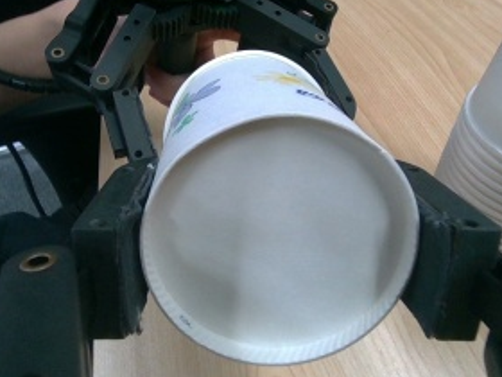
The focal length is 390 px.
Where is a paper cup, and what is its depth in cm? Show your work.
Location: (280, 221)
Edge pixels: (168, 315), (356, 127)
Apparent size = √((356 - 168)² + (315 - 127)²) = 266 px
Real size ≈ 5.0 cm
Distance from the camera = focal length × real size / apparent size = 390 × 5.0 / 266 = 7.3 cm
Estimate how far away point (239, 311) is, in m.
0.079
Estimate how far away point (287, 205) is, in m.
0.073
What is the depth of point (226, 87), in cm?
8.8
